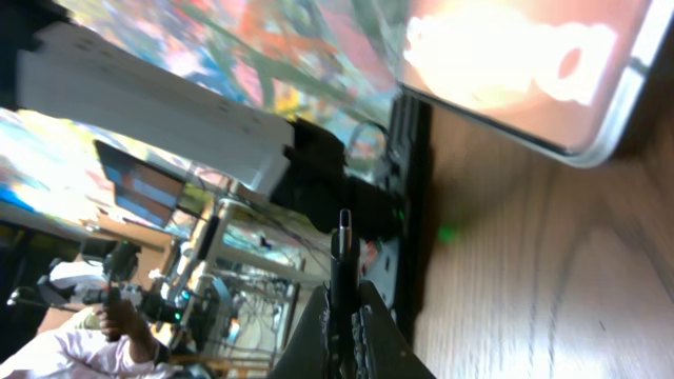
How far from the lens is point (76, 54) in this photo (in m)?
0.235

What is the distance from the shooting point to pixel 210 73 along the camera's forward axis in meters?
1.103

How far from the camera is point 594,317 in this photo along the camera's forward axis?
0.670ft

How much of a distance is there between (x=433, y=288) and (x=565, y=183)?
14.4cm

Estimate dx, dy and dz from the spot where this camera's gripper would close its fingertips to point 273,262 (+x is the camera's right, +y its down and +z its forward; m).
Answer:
(-0.293, 0.326, 1.556)

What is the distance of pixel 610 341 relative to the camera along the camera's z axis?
0.635 ft

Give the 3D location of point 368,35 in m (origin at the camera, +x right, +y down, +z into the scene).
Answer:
(0.084, -0.378, 0.842)

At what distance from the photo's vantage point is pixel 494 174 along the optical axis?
31.2cm

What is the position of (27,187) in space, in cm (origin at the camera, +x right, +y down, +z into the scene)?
(-253.2, 0.0, 279.9)

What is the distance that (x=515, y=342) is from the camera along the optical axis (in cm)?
23.8

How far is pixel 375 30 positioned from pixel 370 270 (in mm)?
658

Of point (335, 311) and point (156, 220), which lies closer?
point (335, 311)

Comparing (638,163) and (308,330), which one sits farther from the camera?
(638,163)

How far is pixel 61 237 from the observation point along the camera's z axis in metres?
3.916

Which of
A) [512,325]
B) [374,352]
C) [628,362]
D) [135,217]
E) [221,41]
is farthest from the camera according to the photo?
[135,217]

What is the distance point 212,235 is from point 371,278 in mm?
1151

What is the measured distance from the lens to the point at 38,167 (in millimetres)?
2327

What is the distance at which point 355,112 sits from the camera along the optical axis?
110.9cm

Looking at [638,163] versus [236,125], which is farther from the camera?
[236,125]

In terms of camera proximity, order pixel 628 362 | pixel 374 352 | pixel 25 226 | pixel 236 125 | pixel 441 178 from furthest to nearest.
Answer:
pixel 25 226 > pixel 441 178 > pixel 236 125 > pixel 628 362 > pixel 374 352

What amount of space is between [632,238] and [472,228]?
11.9 cm

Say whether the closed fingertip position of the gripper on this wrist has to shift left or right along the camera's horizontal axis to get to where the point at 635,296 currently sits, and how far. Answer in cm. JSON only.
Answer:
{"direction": "right", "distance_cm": 17.1}

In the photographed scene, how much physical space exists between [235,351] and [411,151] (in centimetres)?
285.7

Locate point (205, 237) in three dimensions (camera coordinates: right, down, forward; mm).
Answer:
(-517, 200, 1377)

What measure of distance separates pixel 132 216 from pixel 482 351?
3.124 m

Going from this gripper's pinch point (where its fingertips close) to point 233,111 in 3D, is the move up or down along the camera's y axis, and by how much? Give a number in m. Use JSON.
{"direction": "up", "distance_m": 0.100}

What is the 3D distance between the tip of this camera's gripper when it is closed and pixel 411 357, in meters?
0.039
